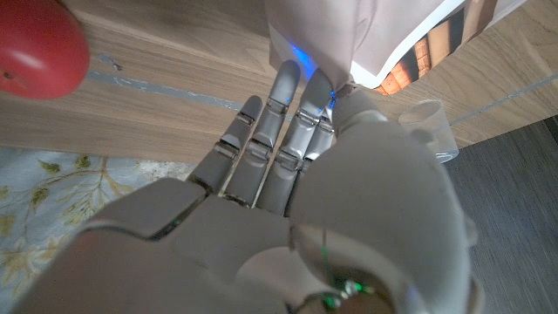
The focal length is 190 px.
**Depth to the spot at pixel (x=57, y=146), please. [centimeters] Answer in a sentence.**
The picture puts the spot at pixel (x=57, y=146) at a depth of 37.5 centimetres.

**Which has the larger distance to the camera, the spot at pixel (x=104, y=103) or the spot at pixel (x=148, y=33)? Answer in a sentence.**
From the camera's viewpoint, the farther of the spot at pixel (x=104, y=103) and the spot at pixel (x=148, y=33) is the spot at pixel (x=104, y=103).

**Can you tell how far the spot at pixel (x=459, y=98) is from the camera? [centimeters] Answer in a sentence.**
The camera is separated from the spot at pixel (x=459, y=98) by 34.8 centimetres.

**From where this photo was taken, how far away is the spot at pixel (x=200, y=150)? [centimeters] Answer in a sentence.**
The distance between the lens and the spot at pixel (x=200, y=150) is 44.1 centimetres.

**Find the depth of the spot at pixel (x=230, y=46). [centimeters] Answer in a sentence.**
In camera coordinates, the spot at pixel (x=230, y=46) has a depth of 21.8 centimetres.

